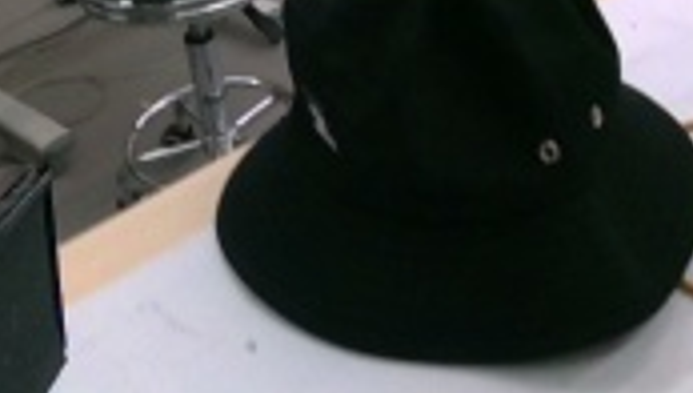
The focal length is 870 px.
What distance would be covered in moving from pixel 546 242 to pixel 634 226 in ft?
0.16

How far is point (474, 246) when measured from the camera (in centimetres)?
41.2

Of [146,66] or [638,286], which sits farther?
[146,66]

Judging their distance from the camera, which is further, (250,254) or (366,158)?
(250,254)

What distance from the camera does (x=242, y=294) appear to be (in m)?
0.46

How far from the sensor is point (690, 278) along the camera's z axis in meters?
0.44

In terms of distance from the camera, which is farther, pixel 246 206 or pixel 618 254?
pixel 246 206

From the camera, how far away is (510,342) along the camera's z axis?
404 mm

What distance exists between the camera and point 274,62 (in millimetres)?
1855

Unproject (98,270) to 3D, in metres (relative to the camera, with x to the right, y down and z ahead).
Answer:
(-0.146, 0.043, 0.506)

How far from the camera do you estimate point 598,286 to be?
404 millimetres

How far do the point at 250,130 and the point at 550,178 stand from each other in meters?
1.18

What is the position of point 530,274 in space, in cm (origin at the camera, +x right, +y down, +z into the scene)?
(8.4, 3.6, 40.5)

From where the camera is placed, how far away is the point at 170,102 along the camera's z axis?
153.2 centimetres

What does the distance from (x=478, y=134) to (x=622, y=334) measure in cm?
12.0

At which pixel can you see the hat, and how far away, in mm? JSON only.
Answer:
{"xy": [446, 130], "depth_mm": 390}

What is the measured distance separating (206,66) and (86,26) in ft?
2.85

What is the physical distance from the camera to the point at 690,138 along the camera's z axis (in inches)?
20.78
